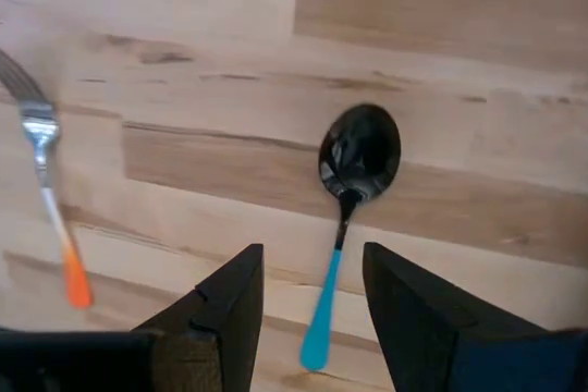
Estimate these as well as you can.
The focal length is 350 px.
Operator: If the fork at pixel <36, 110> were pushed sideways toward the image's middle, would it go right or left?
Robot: right
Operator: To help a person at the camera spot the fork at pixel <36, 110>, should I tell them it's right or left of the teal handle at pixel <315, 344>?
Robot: left
